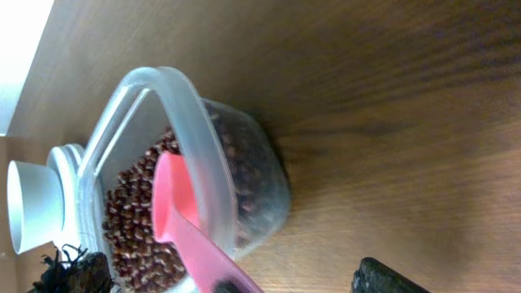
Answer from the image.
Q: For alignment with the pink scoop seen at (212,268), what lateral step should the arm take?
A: 0.007 metres left
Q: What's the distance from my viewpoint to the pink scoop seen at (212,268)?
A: about 0.100 metres
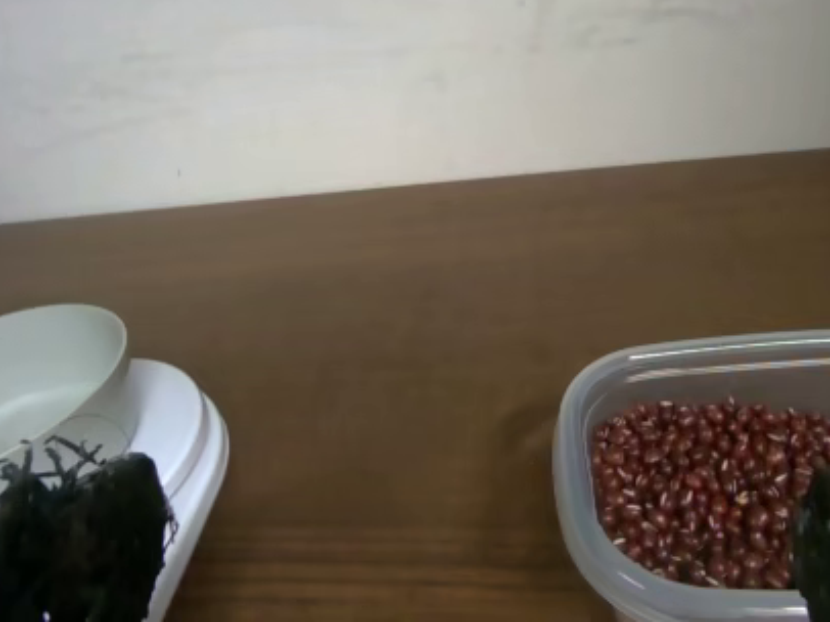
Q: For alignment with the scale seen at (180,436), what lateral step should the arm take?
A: 0.146 metres left
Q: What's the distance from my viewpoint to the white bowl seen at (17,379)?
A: about 0.331 metres
